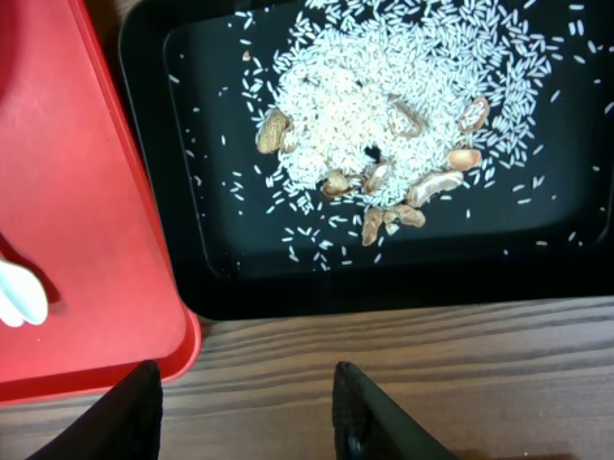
* **forward gap from the fingertips along the approach axis to the white plastic utensil at [17, 283]:** 19.5 cm
* **measured depth of the black tray at [446, 266]:** 26.7 cm
* **the white plastic utensil at [17, 283] left or right of hand:** left
